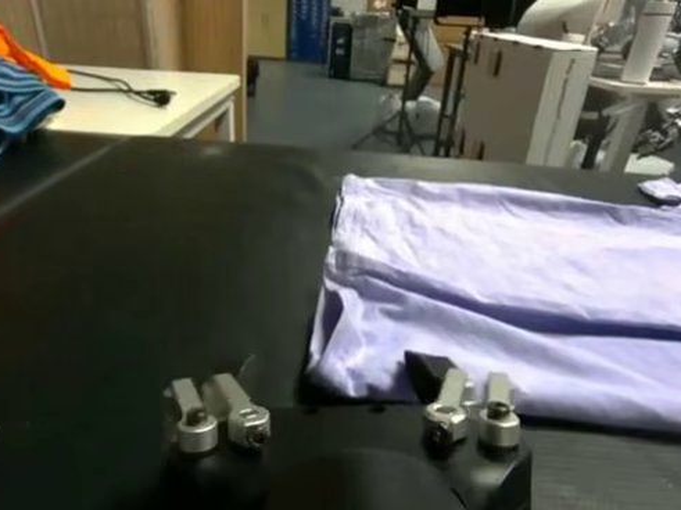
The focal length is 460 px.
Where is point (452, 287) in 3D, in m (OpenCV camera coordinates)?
(0.073, 0.021, 0.301)

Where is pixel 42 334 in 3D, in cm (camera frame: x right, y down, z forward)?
(-16.5, 4.4, 24.2)

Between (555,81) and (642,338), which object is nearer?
(642,338)

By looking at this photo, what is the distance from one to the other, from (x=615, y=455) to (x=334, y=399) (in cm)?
12.5

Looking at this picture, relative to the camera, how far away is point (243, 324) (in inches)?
10.49

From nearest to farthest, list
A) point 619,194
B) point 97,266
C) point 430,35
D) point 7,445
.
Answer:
point 7,445 < point 97,266 < point 619,194 < point 430,35

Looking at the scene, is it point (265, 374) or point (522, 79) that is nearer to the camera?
point (265, 374)

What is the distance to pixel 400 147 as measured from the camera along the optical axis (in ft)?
11.106

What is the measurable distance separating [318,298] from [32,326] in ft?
0.549

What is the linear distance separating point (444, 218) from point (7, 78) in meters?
0.516

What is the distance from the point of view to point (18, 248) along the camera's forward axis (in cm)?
31.9

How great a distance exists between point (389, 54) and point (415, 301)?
5.987 meters

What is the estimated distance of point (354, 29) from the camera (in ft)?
19.247

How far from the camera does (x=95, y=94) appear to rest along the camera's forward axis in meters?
0.796

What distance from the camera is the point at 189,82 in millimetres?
965

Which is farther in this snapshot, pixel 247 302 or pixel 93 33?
pixel 93 33

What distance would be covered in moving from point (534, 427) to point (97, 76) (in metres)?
1.052

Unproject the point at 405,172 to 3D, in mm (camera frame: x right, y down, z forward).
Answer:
(73, -93, 519)

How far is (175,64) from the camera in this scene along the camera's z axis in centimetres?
192.2

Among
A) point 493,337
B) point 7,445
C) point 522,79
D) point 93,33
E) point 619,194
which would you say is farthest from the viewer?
point 93,33

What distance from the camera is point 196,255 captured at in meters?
0.331

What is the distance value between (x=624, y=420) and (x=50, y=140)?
2.050ft

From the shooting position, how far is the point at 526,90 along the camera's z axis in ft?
4.184
